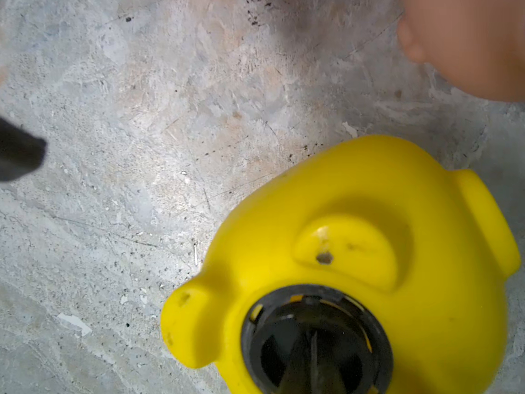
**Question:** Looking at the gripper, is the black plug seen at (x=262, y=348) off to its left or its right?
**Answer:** left

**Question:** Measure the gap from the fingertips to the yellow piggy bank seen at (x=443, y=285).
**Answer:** approx. 4.5 centimetres

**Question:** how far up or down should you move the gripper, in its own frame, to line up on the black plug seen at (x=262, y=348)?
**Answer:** up: 0.4 centimetres

